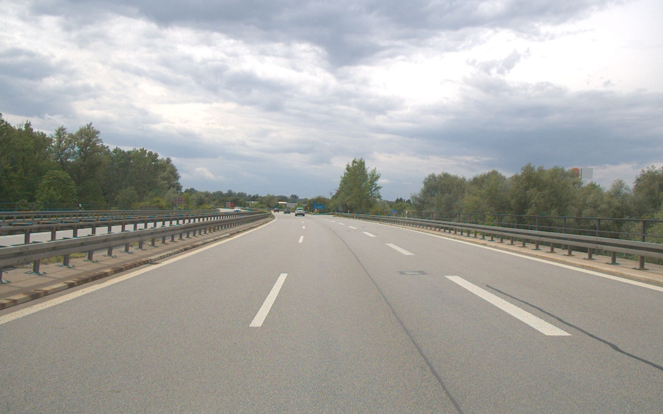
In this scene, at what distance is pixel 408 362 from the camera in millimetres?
5721

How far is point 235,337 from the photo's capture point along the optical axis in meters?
6.97

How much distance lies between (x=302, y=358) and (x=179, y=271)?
28.8ft

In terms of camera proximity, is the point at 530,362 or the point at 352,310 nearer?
the point at 530,362

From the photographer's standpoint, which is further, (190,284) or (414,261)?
(414,261)

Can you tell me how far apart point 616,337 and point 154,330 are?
564 cm

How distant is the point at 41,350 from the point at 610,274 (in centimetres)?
1154

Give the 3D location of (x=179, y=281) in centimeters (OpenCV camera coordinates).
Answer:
(-320, 149, 1225)

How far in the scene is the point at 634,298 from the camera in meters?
9.72

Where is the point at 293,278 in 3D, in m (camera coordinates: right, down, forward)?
(-0.82, 1.49, 12.67)

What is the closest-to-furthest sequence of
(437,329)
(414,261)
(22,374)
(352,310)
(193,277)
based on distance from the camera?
(22,374)
(437,329)
(352,310)
(193,277)
(414,261)

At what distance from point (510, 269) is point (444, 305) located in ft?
18.7

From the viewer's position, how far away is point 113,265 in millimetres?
14147

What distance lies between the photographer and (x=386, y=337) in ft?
22.7

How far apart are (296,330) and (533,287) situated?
578 cm

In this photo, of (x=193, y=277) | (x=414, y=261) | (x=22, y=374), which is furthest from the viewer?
(x=414, y=261)

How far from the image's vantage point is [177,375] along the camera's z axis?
5323 millimetres

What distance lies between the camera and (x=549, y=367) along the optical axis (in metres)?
5.60

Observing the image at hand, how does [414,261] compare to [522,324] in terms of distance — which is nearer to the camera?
[522,324]

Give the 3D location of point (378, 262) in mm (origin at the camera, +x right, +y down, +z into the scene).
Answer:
(1326, 1496, 16183)

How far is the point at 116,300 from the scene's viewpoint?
31.9 feet

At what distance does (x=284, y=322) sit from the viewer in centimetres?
782

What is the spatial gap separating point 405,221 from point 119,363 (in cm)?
4474
